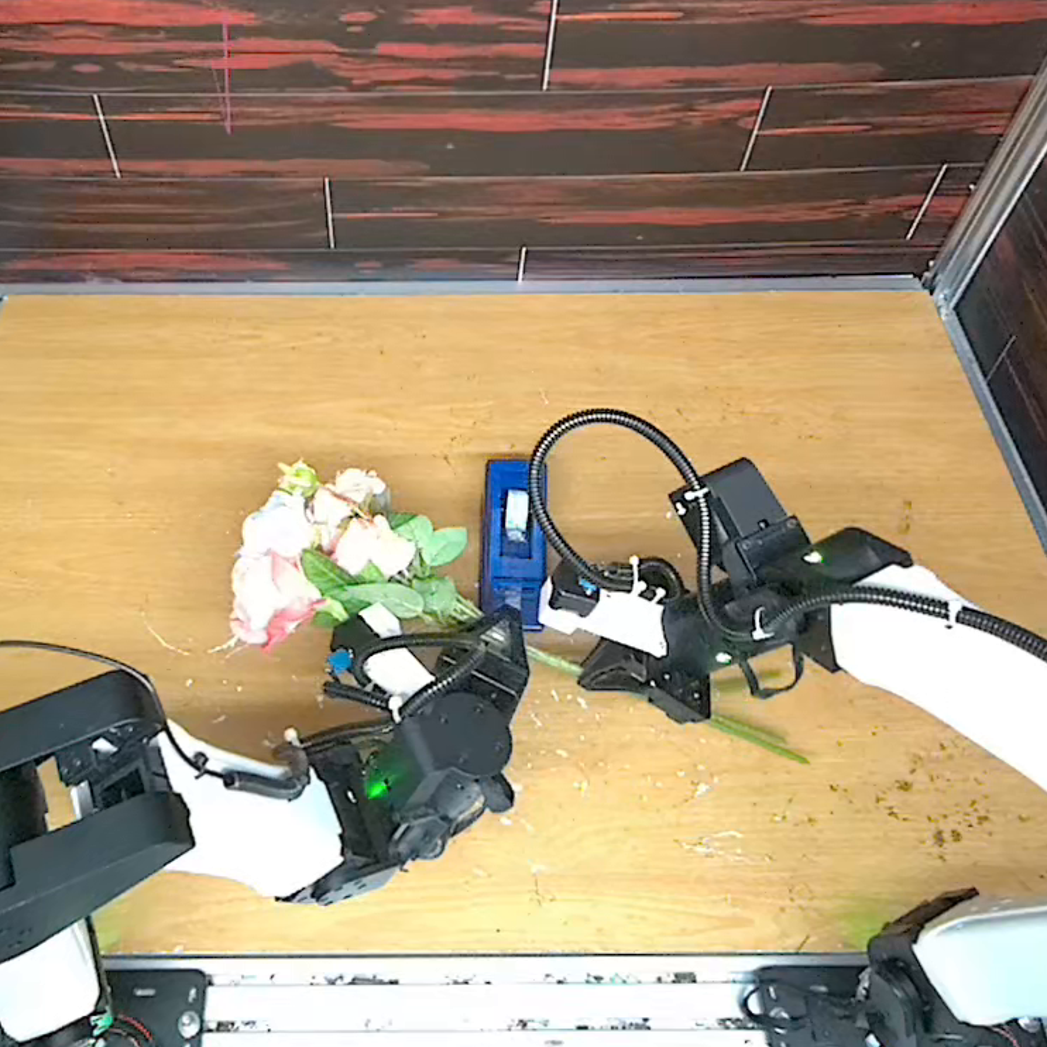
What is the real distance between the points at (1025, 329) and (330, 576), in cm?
81.5
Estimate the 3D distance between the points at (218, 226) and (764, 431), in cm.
63.8
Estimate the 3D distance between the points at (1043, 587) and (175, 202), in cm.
95.5
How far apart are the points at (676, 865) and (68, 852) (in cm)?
55.7
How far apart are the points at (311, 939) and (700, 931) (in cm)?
30.1
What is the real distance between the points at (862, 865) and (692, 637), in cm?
27.9
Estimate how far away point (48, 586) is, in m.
0.986
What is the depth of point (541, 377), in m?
1.141
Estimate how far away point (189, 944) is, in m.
0.793
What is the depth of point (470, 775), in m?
0.625
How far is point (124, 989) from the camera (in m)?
0.761
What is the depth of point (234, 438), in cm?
109.4
